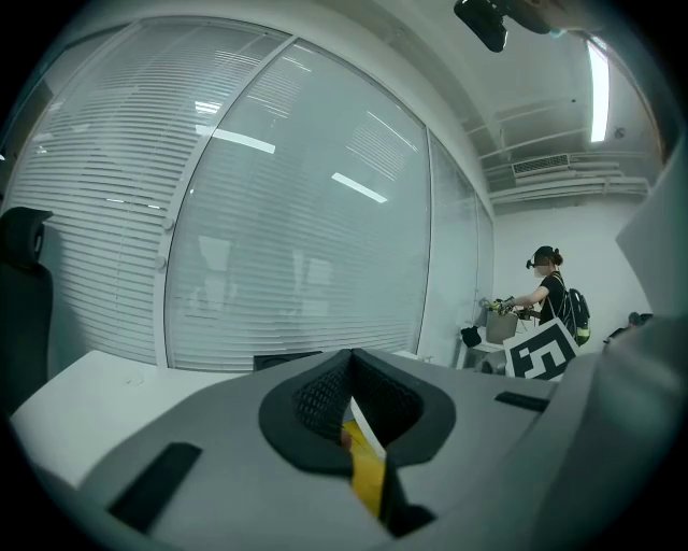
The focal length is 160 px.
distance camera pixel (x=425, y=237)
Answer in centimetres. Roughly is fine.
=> Seen from the camera, pixel (x=425, y=237) lies at a depth of 83 centimetres.
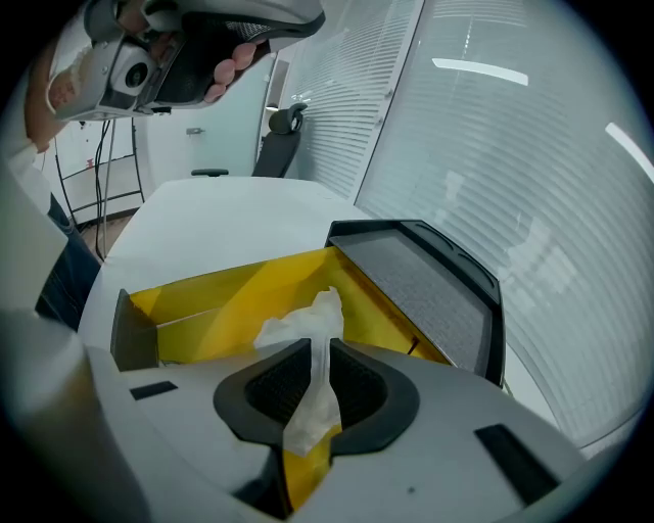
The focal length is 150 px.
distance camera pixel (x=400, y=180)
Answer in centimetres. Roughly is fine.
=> Seen from the camera, pixel (x=400, y=180) lies at a depth of 37 centimetres.
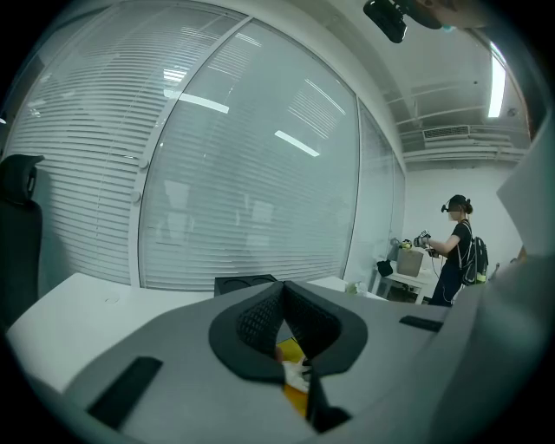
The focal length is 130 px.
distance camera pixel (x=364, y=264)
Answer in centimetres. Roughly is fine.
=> Seen from the camera, pixel (x=364, y=264) lies at a depth of 100 centimetres.
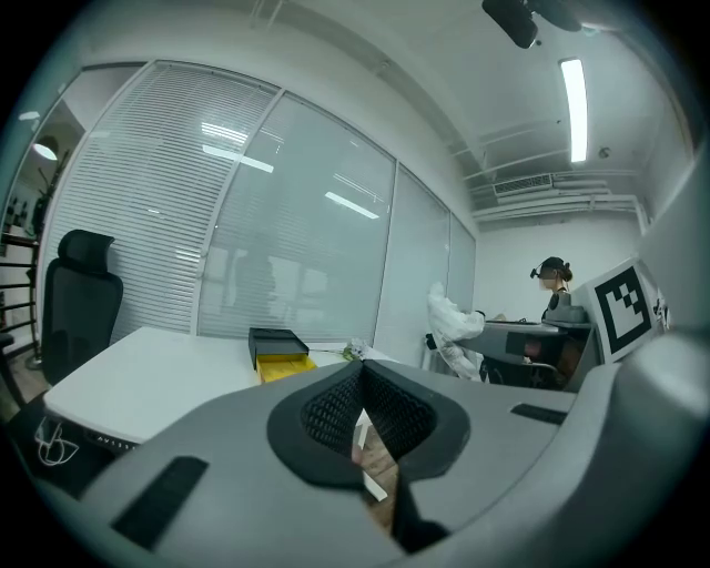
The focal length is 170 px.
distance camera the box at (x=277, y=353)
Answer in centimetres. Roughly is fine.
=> Seen from the camera, the box at (x=277, y=353) lies at a depth of 54 centimetres.
